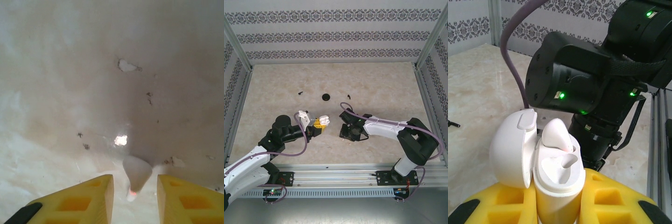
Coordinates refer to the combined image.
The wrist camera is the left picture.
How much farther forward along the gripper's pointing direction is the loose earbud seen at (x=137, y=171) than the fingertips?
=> 0.7 cm
